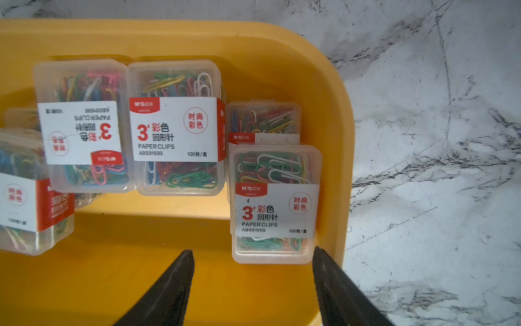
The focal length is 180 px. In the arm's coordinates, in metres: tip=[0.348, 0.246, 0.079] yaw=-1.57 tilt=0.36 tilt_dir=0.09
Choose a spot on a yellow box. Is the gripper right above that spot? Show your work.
Yellow box: pixel (76, 285)
Going straight down, the gripper lands at: (255, 245)
Gap right in the image ≈ -0.135 m
Gap up in the image ≈ -0.044 m
Image right, in the arm's axes = (cos(yaw), sin(yaw)) = (cos(-1.57), sin(-1.57)) = (0.001, -1.000)
Image up, in the arm's axes = (-sin(yaw), cos(yaw)) = (1.000, 0.001)
Move = gap right × image right + gap up × image up = -0.135 × (0.001, -1.000) + (-0.044) × (1.000, 0.001) = (-0.044, 0.135) m
Goal = tip + move = (0.348, 0.246) + (-0.044, 0.135) = (0.304, 0.381) m
Distance to move = √((-0.044)² + 0.135²) = 0.142 m
Lined up (within 0.02 m)? 0.142 ≥ 0.02, so no
